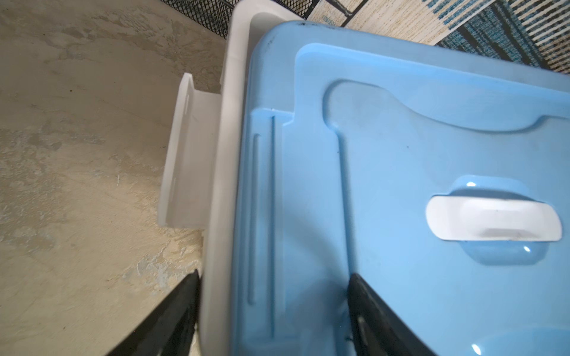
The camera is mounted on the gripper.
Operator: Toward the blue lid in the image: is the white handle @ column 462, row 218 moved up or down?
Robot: up
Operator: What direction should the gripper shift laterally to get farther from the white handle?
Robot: left
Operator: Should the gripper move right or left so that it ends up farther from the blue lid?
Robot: left
